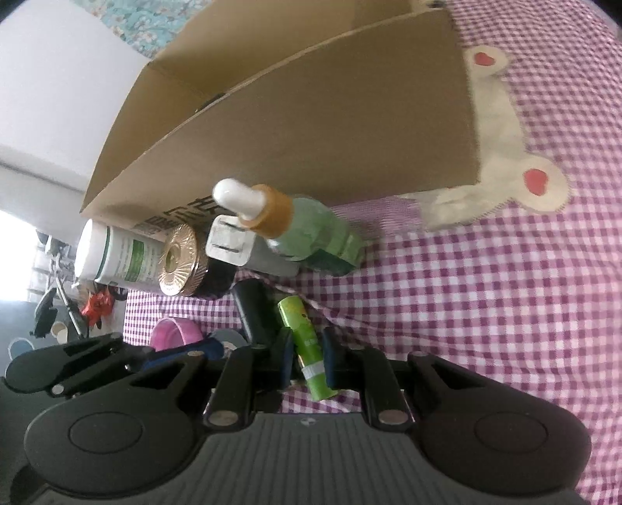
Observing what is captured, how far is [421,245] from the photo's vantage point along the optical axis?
153 millimetres

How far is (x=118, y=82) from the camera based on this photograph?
67.3 cm

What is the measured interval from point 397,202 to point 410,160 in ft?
0.12

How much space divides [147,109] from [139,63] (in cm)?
80.5

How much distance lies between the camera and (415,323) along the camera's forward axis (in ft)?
0.48

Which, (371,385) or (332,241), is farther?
(332,241)

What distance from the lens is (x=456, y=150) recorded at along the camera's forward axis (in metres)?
0.12

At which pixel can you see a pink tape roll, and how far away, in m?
(175, 333), 0.248 m

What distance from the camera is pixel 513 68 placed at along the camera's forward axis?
13.0 cm

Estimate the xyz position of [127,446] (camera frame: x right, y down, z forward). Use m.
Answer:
(-0.035, 0.035, 0.040)

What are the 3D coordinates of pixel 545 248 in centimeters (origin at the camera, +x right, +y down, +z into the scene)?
(12.1, -0.9, 11.2)

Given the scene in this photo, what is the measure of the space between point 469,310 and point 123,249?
25.6 centimetres

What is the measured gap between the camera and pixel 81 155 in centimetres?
63.2

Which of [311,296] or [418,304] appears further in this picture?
[311,296]

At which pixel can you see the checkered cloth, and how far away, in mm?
[486, 291], 127 mm

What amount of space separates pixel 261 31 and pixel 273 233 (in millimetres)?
251

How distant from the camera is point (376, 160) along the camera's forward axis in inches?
5.42

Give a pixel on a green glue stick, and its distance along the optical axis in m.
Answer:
(304, 343), 0.133 m

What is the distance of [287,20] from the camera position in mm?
216

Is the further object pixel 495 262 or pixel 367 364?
pixel 495 262
